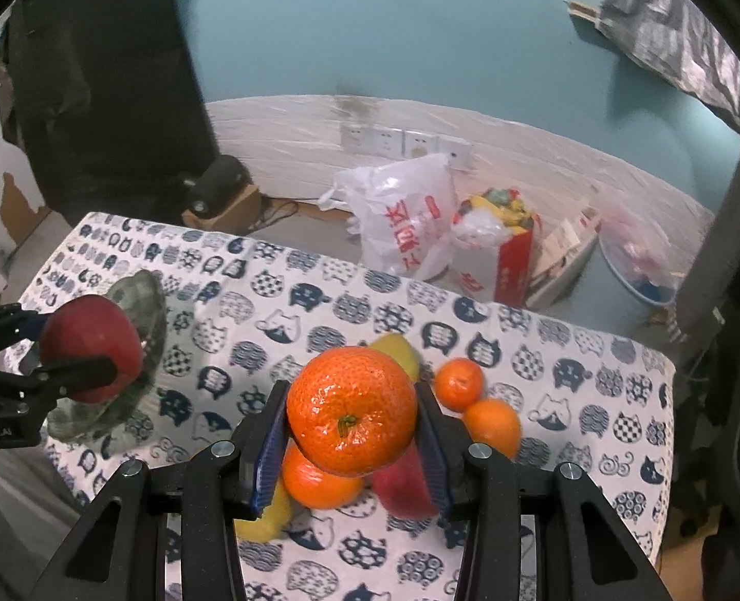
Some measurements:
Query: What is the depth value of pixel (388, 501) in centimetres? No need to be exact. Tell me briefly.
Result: Maybe 20 centimetres.
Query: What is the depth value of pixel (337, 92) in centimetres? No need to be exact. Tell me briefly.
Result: Maybe 68 centimetres.
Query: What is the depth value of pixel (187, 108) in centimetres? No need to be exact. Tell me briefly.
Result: Maybe 75 centimetres.
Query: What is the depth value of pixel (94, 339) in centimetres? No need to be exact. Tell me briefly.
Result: Maybe 13 centimetres.
